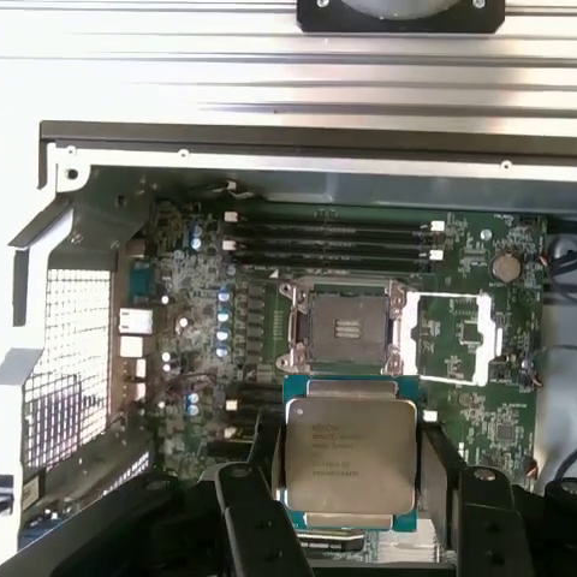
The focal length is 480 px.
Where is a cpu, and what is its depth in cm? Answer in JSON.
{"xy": [350, 453], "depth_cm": 15.7}
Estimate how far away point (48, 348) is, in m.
0.253
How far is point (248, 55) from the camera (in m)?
0.372
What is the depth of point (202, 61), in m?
0.374
